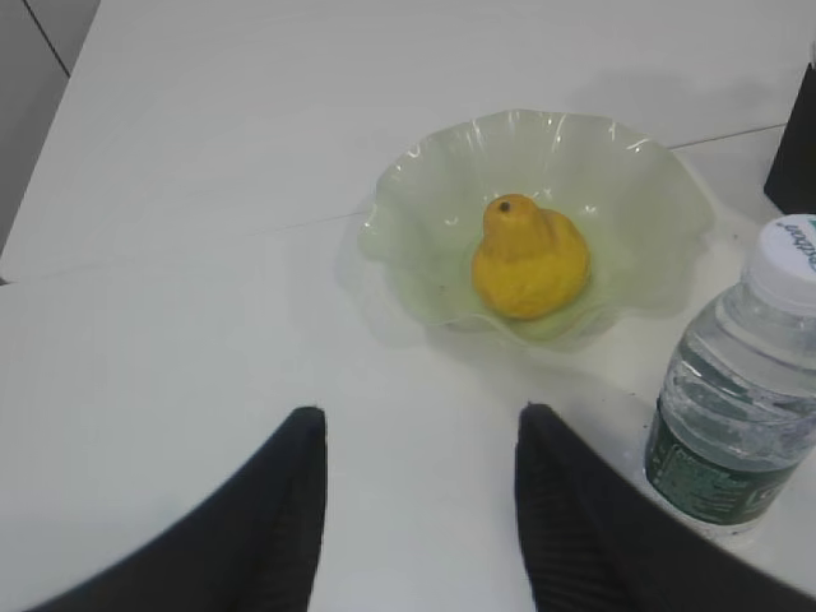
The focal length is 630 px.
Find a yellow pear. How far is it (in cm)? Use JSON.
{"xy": [529, 251], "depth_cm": 37.2}
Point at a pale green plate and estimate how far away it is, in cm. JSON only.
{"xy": [408, 236], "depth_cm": 45.0}
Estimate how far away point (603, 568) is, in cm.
7.4
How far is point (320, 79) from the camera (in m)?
0.659
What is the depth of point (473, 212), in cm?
48.2
